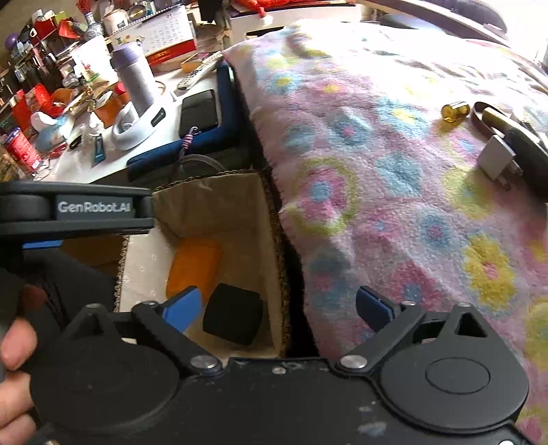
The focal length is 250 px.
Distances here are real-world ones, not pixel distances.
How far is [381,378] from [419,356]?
0.046 ft

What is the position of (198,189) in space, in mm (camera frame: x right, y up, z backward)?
(-107, 49, -324)

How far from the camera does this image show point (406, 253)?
0.552 ft

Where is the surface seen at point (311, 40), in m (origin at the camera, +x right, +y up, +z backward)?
(0.060, 0.352, -0.389)

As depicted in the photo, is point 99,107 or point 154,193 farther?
point 99,107

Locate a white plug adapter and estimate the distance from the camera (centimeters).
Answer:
(495, 159), 17.1 centimeters

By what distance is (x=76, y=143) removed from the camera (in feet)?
1.610

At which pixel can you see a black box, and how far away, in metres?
(233,318), 0.273 metres

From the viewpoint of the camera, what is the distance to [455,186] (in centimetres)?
18.5

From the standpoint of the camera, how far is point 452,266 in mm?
152

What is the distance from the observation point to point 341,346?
0.538 ft

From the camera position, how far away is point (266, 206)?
28.5cm

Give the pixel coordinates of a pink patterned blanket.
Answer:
(394,171)

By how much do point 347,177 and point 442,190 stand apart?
0.086 metres

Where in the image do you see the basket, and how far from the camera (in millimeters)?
[274,240], 257 millimeters

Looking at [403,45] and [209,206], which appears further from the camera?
[403,45]

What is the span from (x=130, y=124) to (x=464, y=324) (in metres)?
0.563

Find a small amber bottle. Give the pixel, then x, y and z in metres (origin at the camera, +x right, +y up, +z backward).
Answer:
(454, 111), at (0.195, 0.128, -0.216)

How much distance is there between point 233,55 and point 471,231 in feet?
1.940

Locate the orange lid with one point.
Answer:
[195, 264]

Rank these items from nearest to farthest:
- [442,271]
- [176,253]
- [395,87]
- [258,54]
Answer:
[442,271], [395,87], [176,253], [258,54]

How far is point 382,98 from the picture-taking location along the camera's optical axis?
0.253m

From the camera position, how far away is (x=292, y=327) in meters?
0.213
